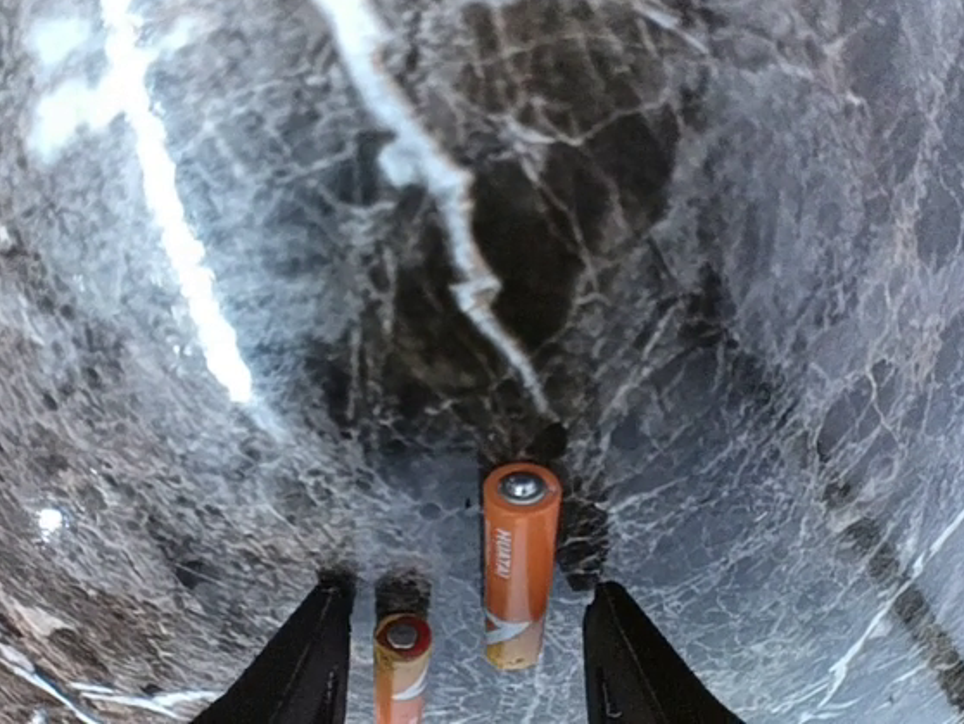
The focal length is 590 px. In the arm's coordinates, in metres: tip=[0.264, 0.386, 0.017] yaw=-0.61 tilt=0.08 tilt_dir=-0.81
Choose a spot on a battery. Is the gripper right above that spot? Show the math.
Battery: pixel (520, 491)
Spot straight below the gripper: (468, 601)
Offset right in the picture ≈ 0.006 m
Offset up in the picture ≈ 0.033 m
Picture right, in the arm's axes = (cos(yaw), sin(yaw)) = (cos(-0.61), sin(-0.61)) = (0.820, -0.573)
Picture up, in the arm's axes = (-sin(yaw), cos(yaw)) = (0.573, 0.820)
Move = offset right × picture right + offset up × picture up = 0.006 × (0.820, -0.573) + 0.033 × (0.573, 0.820) = (0.024, 0.024) m
Goal = tip + move = (0.264, 0.386) + (0.024, 0.024) = (0.288, 0.410) m
Length of the move = √(0.024² + 0.024²) = 0.034 m
Lined up (within 0.02 m)? 0.034 ≥ 0.02, so no
